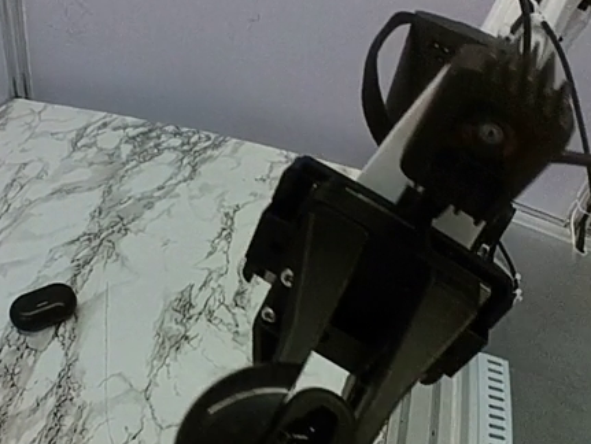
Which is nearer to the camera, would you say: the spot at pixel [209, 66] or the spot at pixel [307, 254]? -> spot at pixel [307, 254]
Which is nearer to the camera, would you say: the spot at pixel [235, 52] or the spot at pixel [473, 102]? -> spot at pixel [473, 102]
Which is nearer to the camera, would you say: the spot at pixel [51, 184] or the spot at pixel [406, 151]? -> spot at pixel [406, 151]
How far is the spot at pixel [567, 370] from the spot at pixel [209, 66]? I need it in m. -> 0.648
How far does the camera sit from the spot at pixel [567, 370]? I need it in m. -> 0.446
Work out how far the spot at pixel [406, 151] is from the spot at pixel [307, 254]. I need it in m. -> 0.044
